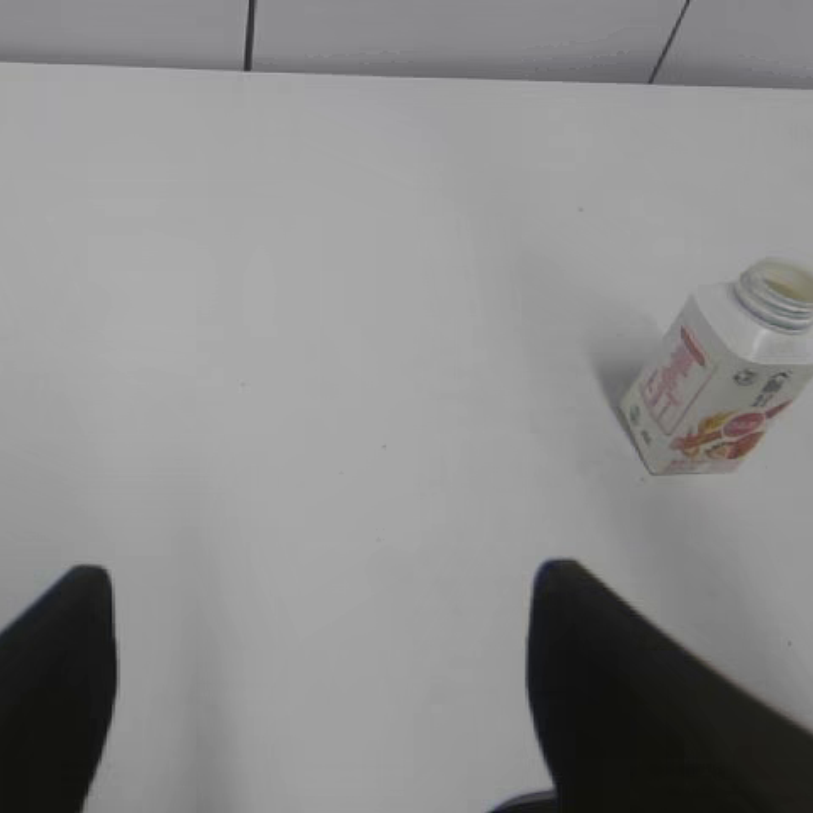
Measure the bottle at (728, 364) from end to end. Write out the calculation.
Real size: about 12.9 cm
Edge pixels: (644, 465), (809, 267)
Size in the image = sqrt((809 - 644)^2 + (465 - 267)^2) = 258 px
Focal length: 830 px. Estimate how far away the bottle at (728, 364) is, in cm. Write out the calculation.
Depth = focal length * real size / size in the image = 830 * 12.9 / 258 = 41.5 cm
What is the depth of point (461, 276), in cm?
55.9
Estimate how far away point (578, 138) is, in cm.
70.6
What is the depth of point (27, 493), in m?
0.408
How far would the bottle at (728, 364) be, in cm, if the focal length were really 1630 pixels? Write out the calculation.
Depth = focal length * real size / size in the image = 1630 * 12.9 / 258 = 81.5 cm
